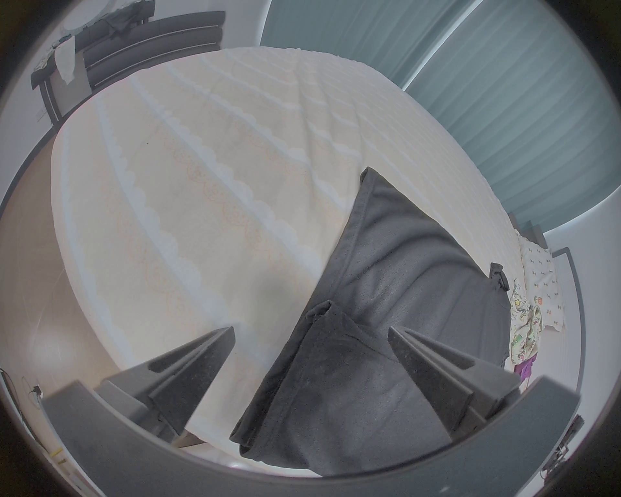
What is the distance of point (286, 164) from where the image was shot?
16.5 centimetres

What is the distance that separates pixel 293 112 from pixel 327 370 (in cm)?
30.3

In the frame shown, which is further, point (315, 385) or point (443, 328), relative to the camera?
point (443, 328)

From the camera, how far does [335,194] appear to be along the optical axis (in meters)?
0.174

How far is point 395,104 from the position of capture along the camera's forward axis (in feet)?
1.402

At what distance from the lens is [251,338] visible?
106mm

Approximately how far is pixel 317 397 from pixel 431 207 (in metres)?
0.304

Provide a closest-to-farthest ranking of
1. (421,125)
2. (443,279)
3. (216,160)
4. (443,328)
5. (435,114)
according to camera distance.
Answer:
(216,160) → (443,328) → (443,279) → (421,125) → (435,114)

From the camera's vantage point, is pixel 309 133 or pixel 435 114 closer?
pixel 309 133

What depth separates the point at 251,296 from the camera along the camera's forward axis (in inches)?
4.53

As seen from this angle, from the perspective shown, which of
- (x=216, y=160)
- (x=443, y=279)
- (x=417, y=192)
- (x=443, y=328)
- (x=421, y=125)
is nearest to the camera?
(x=216, y=160)

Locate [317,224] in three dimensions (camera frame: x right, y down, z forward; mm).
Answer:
(7, -22, 153)

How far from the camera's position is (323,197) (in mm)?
167

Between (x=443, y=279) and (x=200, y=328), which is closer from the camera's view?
(x=200, y=328)

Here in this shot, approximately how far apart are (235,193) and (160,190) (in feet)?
0.228

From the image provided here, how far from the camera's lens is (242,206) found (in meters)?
0.135

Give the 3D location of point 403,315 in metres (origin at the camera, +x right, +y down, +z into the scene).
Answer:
(0.093, 0.067, 0.147)

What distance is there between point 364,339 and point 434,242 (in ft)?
0.570

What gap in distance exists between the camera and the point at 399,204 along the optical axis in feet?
0.627

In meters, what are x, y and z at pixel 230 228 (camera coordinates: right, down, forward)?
(-0.063, -0.015, 0.125)

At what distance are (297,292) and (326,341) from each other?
1.67 inches

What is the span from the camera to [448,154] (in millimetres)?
448

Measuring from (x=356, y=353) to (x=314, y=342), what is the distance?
0.119 feet
